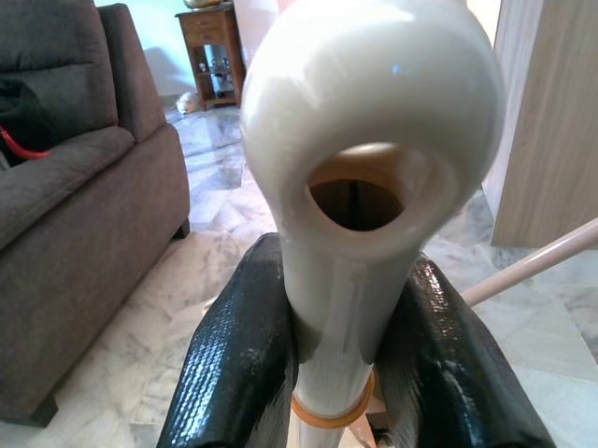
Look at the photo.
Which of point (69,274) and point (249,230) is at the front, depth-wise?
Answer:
Point (69,274).
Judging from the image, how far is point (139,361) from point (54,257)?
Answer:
37.2 centimetres.
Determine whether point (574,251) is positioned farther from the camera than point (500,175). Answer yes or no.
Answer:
No.
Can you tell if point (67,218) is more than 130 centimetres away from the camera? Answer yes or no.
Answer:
No.
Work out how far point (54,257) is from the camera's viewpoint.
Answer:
87.8 centimetres.
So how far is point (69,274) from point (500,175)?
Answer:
122.7 centimetres.
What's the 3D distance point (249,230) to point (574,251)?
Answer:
128.1 centimetres.
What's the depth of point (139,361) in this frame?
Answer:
105.0 centimetres.
